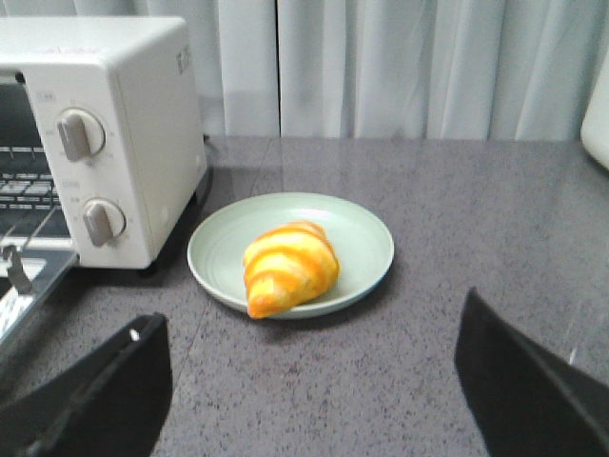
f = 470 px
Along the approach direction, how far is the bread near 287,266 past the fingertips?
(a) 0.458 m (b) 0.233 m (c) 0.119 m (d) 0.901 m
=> b
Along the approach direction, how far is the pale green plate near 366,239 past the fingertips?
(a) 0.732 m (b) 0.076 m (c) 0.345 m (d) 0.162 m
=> c
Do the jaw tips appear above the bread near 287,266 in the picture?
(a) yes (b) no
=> b
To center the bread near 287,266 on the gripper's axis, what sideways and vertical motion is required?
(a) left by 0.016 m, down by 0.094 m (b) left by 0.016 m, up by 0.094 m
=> a
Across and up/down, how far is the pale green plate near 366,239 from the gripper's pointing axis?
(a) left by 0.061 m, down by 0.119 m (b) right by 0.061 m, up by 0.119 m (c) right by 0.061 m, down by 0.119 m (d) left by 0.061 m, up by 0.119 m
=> c
